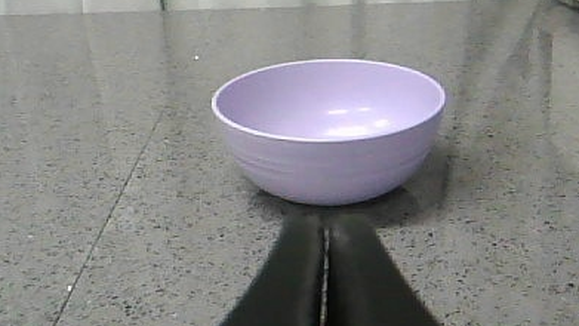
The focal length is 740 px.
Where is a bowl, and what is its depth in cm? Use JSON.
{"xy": [385, 108], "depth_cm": 46.9}
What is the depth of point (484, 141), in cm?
50.1
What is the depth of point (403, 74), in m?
0.461
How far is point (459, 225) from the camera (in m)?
0.397
